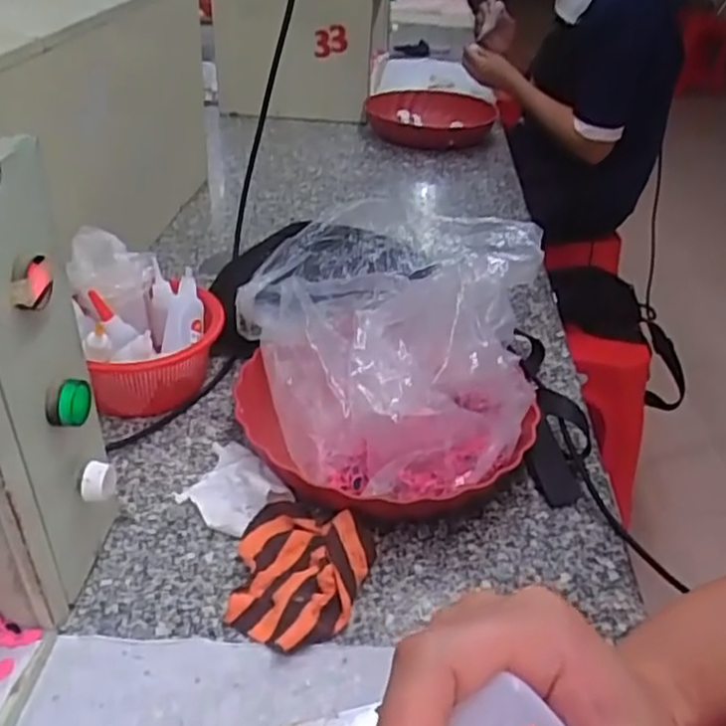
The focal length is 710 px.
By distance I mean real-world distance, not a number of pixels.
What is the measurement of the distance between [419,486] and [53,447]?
0.256 metres

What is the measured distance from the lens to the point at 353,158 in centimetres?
121.3

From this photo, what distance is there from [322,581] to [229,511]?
0.329 ft

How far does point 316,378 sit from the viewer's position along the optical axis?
61.6 cm

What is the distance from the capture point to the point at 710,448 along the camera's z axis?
174.0 cm

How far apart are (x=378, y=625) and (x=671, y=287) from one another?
58.37 inches

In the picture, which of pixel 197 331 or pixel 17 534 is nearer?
pixel 17 534

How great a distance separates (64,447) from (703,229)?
1666mm

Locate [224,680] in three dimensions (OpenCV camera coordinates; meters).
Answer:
(-0.084, 0.193, 0.432)

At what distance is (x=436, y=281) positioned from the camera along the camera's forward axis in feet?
1.959

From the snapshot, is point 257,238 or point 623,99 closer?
point 257,238

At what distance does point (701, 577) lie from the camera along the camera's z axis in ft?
5.270

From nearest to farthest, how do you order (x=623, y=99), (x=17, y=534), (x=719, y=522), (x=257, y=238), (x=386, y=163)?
(x=17, y=534), (x=257, y=238), (x=386, y=163), (x=623, y=99), (x=719, y=522)

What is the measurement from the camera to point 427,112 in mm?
1378

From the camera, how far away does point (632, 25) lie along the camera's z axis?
140.8 centimetres

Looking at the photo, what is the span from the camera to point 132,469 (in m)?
0.576

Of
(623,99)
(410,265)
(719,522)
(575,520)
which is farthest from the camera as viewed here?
(719,522)

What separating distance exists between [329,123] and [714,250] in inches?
39.66

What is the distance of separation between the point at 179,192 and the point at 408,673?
1401mm

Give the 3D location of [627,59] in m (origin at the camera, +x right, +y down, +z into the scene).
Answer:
(0.526, -0.605, 1.420)

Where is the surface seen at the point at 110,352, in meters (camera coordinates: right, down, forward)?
(-0.207, -0.009, 0.584)

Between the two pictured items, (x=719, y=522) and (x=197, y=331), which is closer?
(x=197, y=331)

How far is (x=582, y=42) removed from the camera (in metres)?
1.408
